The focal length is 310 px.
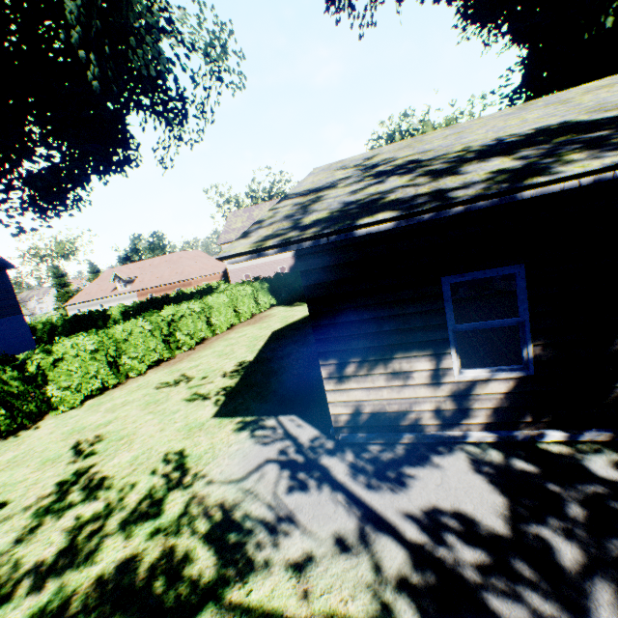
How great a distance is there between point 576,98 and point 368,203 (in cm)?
571

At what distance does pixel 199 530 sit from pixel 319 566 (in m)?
1.86

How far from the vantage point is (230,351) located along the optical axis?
13406 mm

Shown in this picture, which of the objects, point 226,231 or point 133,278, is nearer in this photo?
point 226,231

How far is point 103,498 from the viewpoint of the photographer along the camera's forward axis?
17.8ft

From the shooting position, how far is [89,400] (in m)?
11.0

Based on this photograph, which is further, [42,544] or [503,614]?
[42,544]

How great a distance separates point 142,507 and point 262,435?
229cm

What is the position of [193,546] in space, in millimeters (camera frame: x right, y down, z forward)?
(-1524, 3132, 4082)

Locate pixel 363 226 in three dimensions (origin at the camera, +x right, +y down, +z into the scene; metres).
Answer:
(0.59, -0.90, 3.36)

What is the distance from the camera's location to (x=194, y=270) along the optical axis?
44.7m

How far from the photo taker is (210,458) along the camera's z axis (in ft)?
19.5

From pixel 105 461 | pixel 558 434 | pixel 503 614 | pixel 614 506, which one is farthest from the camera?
pixel 105 461

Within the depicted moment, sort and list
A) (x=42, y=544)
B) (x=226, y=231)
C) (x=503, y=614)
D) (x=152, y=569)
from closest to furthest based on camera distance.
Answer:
(x=503, y=614), (x=152, y=569), (x=42, y=544), (x=226, y=231)

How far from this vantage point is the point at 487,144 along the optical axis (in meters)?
4.91

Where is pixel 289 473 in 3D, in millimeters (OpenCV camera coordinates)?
(-324, 2695, 5059)

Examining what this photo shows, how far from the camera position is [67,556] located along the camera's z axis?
435 cm

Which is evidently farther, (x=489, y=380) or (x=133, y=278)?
(x=133, y=278)

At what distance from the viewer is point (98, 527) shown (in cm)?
477

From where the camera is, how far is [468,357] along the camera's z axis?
7.61m

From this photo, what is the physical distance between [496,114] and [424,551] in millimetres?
9318

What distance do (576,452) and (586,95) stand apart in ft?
22.2

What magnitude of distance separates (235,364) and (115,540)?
23.4 feet
